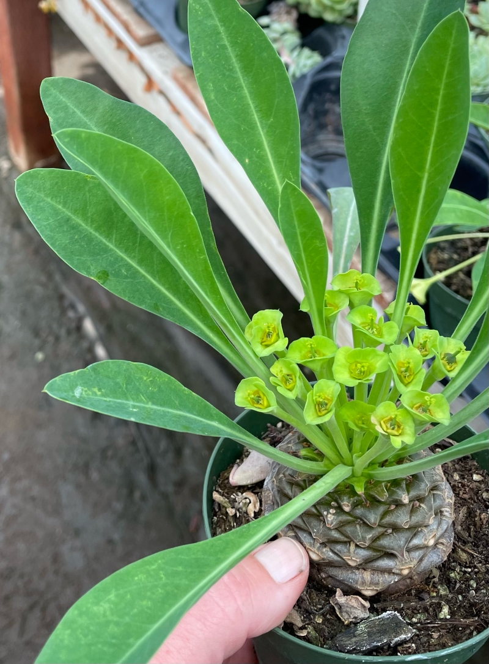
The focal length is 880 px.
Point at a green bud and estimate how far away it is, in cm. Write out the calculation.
Location: (358, 364)
Edge pixels: (333, 370), (388, 359)
Apparent size = √((388 − 333)² + (370 − 359)²) = 56 px
Real size ≈ 1.6 cm
Distance = focal length × real size ÷ apparent size = 880 × 1.6 ÷ 56 = 25.1 cm
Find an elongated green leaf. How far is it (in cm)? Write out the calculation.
Location: (429, 138)
Edge pixels: (397, 322), (456, 11)
Apparent size = √((456 − 397)² + (322 − 11)²) = 317 px
Real size ≈ 9.4 cm
Distance = focal length × real size ÷ apparent size = 880 × 9.4 ÷ 317 = 26.1 cm
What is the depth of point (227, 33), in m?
0.273
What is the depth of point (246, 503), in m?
0.326
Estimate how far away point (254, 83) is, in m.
0.281
